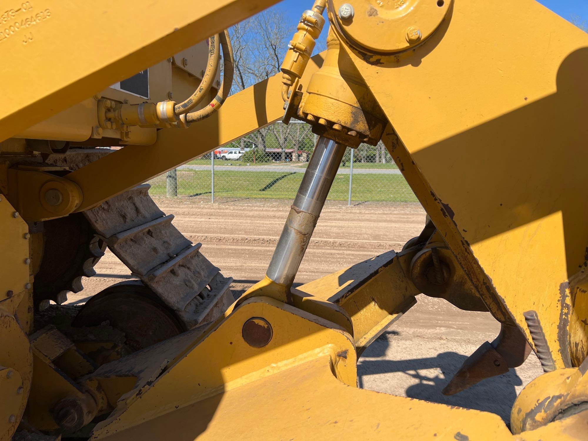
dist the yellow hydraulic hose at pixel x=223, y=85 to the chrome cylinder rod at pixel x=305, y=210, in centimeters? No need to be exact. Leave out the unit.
63
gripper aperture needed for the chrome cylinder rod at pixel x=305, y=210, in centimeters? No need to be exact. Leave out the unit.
10
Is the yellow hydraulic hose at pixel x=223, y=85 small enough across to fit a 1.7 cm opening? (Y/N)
N.
